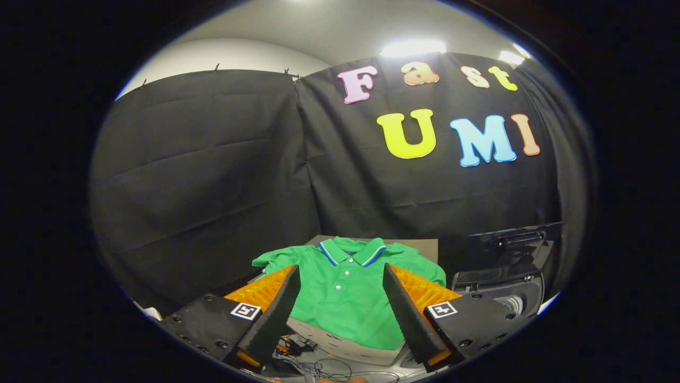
Measured from the camera, pixel column 402, row 232 sits behind pixel column 210, row 213 by 14.4 inches.
Seen from the camera, pixel column 231, row 116 lies at a depth of 26.0 inches.
Pixel column 481, row 231 sits 29.0 inches from the camera.
From pixel column 481, row 231 to pixel column 261, row 118 it is 56.5 inches.
